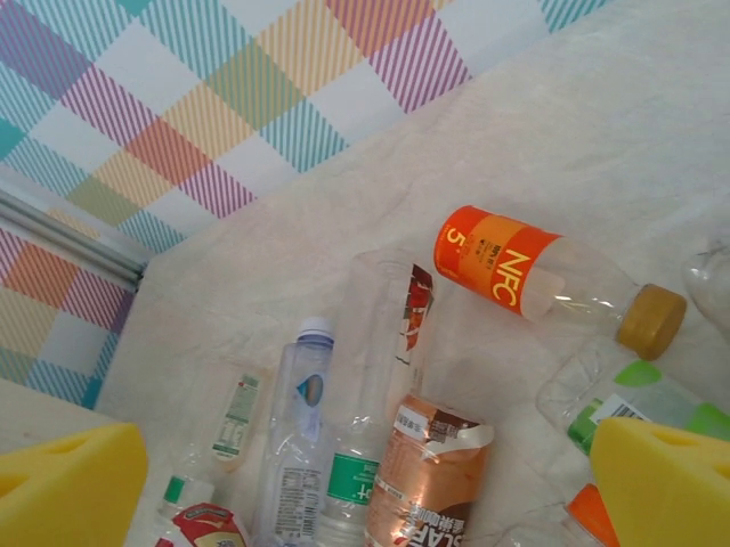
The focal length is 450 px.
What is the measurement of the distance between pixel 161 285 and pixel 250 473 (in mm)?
419

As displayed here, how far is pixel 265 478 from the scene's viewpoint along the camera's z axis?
0.32m

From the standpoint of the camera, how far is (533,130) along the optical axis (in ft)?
1.31

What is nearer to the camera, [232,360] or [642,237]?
[642,237]

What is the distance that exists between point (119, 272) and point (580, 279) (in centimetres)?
80.4

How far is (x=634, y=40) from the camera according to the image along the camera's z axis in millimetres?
380

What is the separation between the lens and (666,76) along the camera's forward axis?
13.55 inches

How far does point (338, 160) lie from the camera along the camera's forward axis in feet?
1.90

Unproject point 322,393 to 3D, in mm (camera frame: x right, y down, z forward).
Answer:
(-30, 94, 355)

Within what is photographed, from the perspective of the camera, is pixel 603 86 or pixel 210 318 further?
pixel 210 318

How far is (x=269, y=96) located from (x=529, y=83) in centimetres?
29.6

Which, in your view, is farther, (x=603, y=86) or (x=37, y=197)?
(x=37, y=197)

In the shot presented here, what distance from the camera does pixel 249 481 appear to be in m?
0.40

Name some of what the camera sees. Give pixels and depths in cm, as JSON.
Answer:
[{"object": "brown-labelled bottle", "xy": [431, 473], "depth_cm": 24.5}, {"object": "tan cap", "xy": [651, 321], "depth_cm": 22.9}]

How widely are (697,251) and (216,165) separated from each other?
56.4 centimetres

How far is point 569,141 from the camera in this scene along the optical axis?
0.37 metres

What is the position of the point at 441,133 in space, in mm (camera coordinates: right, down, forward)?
(88, -151, 476)

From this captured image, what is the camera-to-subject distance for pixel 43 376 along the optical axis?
68.4 cm
